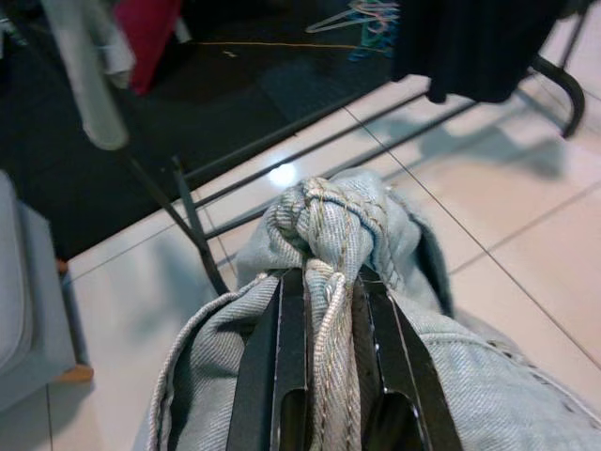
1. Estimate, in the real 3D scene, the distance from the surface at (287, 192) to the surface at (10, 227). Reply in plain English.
Going straight from the surface at (287, 192) to the surface at (10, 227) covers 94.8 centimeters.
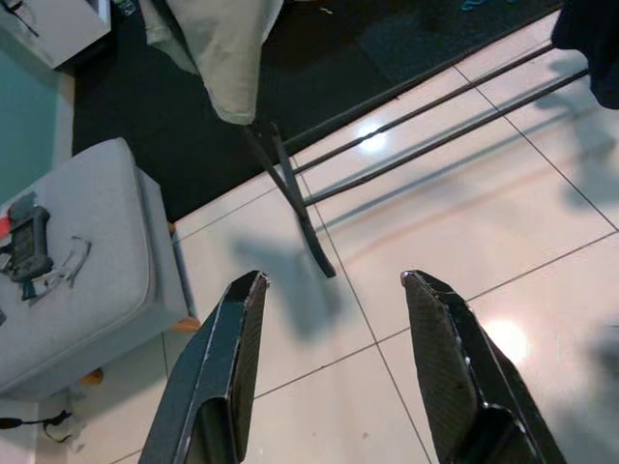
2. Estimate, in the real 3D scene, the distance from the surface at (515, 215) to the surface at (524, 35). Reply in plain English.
Going straight from the surface at (515, 215) to the surface at (524, 35) covers 58.9 centimeters.
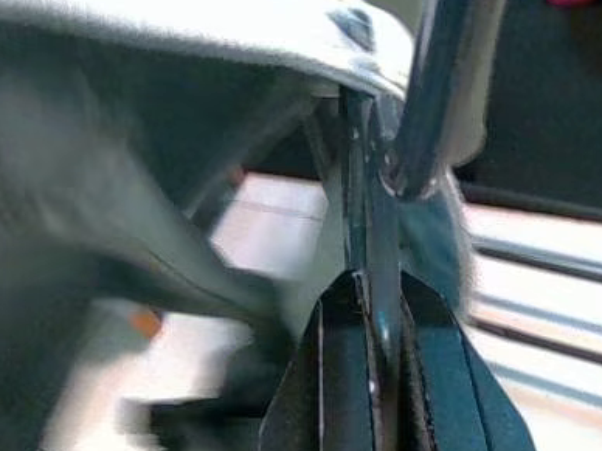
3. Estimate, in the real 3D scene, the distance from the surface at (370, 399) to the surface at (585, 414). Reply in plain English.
Going straight from the surface at (370, 399) to the surface at (585, 414) covers 85.3 centimeters.
